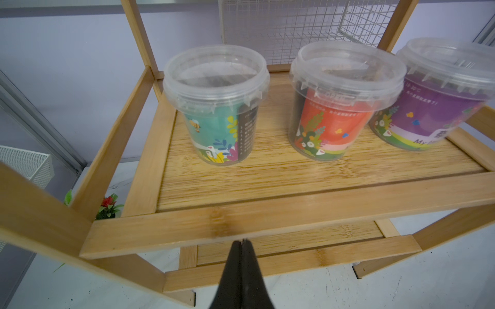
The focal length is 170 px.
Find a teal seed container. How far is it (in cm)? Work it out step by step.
Location: (219, 107)
Edge pixels: (163, 89), (257, 113)
Size in the image = sqrt((257 - 163)^2 + (113 - 89)^2) = 97 px
Physical size: about 6.0 cm
Depth = focal length * physical size / size in the image = 170 * 6.0 / 97 = 10.5 cm
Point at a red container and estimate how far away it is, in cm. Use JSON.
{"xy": [331, 120], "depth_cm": 11.6}
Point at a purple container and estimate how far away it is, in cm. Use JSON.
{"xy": [428, 112], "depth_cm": 12.5}
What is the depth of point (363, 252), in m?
0.23
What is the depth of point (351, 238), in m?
0.24
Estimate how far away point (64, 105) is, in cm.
45.1
